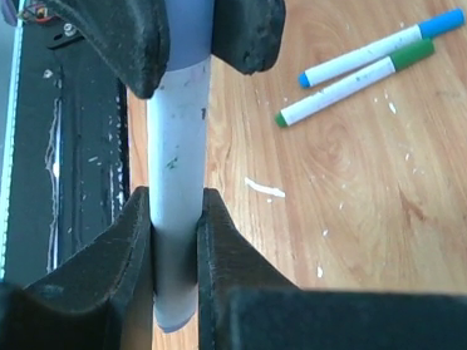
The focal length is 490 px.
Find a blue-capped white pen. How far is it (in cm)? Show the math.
Pixel: (448, 21)
Opposite edges: (299, 81), (464, 14)
Size in the image = √((464 - 299)² + (81 - 14)²) = 178 px
Real size ≈ 12.4 cm
Distance from the camera = focal length × real size / size in the image = 490 × 12.4 / 178 = 34.1 cm
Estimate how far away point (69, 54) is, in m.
0.49
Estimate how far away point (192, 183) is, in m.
0.11
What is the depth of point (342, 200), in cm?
33.0
